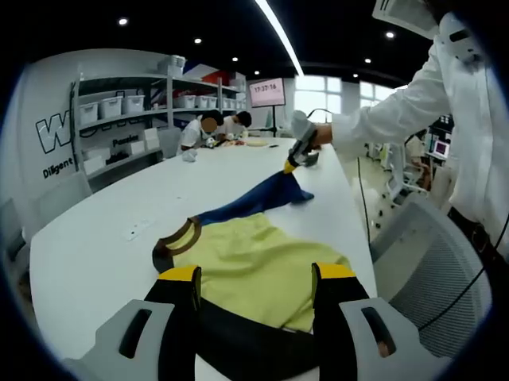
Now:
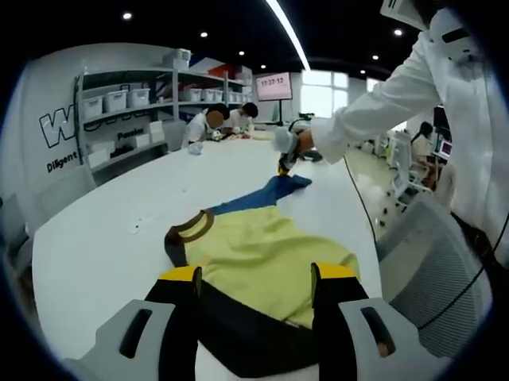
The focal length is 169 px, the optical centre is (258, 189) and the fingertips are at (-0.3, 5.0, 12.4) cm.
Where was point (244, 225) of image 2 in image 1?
[232, 235]
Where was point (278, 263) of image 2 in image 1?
[268, 272]
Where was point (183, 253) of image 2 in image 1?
[172, 266]
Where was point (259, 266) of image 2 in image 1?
[249, 275]
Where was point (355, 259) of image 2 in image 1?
[347, 263]
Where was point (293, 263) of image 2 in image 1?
[284, 271]
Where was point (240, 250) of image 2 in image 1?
[229, 260]
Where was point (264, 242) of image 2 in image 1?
[253, 251]
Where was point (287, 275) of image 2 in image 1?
[278, 283]
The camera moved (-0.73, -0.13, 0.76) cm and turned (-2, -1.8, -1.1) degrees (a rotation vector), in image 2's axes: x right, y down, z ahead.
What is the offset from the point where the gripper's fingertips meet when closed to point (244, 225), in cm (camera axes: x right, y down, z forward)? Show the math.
Same point in image 1: (232, 235)
Lens distortion: small
Without the rotation = (232, 235) rotated by (2, 1.8, 1.1) degrees = (237, 228)
Parallax in x = 237 - 244 = -7 px, too small to triangulate
Depth by eye: about 37.9 cm
Right of the camera = (x - centre x) * depth / focal length = (244 - 258) * 37.9 / 169 = -3.1 cm
Down from the camera = (y - centre y) * depth / focal length = (225 - 189) * 37.9 / 169 = 8.1 cm
From the fingertips = (right, down, depth) - fingertips = (-3.1, 8.1, 37.9) - (-0.3, 5.0, 12.4) = (-2.8, 3.1, 25.5) cm
Is that point where the fingertips would close? no
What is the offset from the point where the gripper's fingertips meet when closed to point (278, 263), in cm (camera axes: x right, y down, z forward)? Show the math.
Same point in image 1: (268, 272)
Lens distortion: small
Without the rotation = (268, 272) rotated by (2, 1.8, 1.1) degrees = (272, 265)
Parallax in x = 272 - 278 = -6 px, too small to triangulate
Depth by eye: about 27.0 cm
Right of the camera: about 3.5 cm
Down from the camera: about 12.6 cm
From the fingertips = (right, down, depth) - fingertips = (3.5, 12.6, 27.0) - (-0.3, 5.0, 12.4) = (3.8, 7.6, 14.6) cm
Is that point where the fingertips would close? no
